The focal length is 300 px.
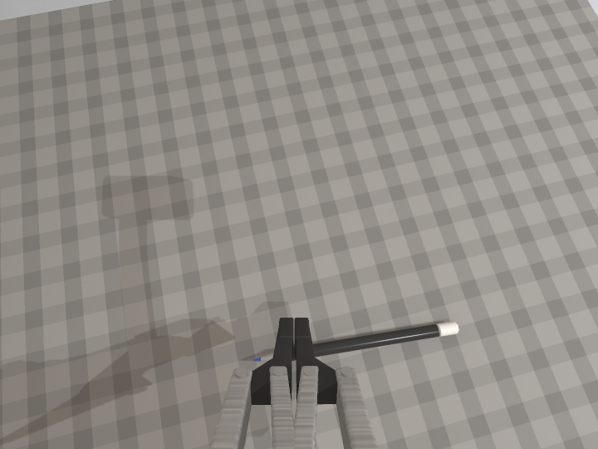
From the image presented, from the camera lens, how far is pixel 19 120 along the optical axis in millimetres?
213

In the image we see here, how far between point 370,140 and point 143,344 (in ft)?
0.64

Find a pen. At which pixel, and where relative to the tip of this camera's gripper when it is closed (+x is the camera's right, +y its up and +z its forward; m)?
[379,339], offset (0.048, -0.012, 0.014)

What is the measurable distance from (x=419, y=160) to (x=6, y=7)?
0.34 m

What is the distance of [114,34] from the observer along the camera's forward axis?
232 millimetres

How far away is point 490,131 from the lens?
21.4 cm

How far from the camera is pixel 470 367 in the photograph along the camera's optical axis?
17.6 cm

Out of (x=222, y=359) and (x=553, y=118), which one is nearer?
(x=222, y=359)

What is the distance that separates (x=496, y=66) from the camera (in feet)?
0.75

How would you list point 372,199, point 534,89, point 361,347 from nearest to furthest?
1. point 361,347
2. point 372,199
3. point 534,89

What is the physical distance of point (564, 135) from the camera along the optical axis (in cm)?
21.4

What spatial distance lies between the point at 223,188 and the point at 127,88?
0.11 metres

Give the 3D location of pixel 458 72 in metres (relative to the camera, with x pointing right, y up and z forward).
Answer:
(0.119, 0.114, 0.226)

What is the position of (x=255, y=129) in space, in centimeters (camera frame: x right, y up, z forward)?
(-3.1, 6.7, 21.3)

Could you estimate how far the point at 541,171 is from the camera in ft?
0.68

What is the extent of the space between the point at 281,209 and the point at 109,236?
11.1cm

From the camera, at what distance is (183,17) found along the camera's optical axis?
0.776 feet

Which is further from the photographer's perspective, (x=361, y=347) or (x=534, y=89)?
(x=534, y=89)
